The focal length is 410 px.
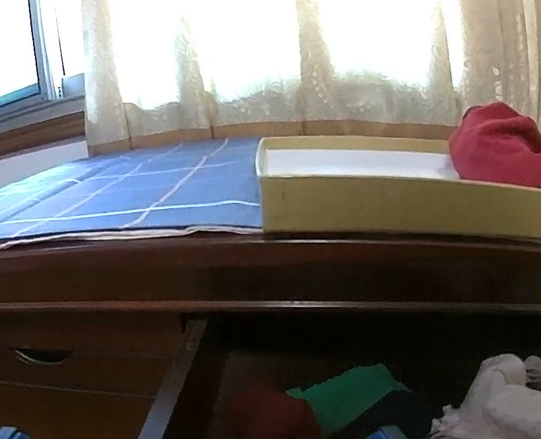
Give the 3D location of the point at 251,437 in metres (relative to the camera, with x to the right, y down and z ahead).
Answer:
(-0.008, 0.120, 0.200)

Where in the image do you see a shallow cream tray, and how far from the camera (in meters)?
(441, 202), 0.211 meters

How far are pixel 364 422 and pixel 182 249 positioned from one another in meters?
0.153

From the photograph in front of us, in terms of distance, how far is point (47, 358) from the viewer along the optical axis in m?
0.323

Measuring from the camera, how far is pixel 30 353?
322 mm

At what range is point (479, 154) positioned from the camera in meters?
0.319

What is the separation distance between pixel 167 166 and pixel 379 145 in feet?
0.837

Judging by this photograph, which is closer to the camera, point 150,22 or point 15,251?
point 15,251

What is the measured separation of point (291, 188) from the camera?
20.8cm

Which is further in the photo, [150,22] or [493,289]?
[150,22]

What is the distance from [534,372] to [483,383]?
0.312ft

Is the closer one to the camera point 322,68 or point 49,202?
point 49,202

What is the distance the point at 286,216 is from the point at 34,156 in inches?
33.92

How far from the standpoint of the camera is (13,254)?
9.56 inches

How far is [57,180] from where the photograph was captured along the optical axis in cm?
50.8

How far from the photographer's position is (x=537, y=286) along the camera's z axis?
0.739 feet

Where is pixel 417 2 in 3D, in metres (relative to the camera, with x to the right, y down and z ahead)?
(0.291, -0.426, 0.657)

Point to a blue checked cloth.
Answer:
(104, 195)

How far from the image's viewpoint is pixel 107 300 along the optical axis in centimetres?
25.4
